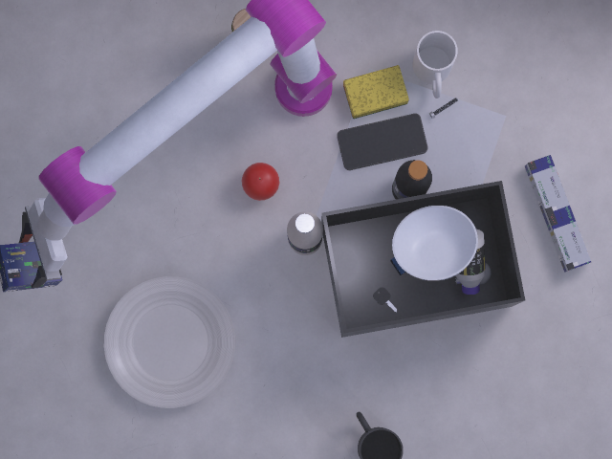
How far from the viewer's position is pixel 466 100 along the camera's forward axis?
8.865 ft

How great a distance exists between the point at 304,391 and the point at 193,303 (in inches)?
9.62

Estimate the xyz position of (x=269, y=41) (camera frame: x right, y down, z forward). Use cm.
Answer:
(-5.0, -25.7, 210.2)

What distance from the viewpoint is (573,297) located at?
266.4 centimetres

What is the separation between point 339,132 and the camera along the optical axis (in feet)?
8.818

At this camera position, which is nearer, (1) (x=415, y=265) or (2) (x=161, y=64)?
(1) (x=415, y=265)

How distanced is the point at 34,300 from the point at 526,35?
3.214 ft

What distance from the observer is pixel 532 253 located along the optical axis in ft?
8.767

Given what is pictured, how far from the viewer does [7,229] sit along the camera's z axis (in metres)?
2.678

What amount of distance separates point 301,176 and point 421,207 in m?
0.217

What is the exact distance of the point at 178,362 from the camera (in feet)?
8.689

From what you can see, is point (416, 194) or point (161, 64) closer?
point (416, 194)

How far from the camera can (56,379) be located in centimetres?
265.0

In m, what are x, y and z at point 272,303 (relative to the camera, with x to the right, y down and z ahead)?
(-0.059, 0.129, 2.663)

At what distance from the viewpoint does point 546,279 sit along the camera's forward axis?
8.751 ft

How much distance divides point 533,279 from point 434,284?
172mm
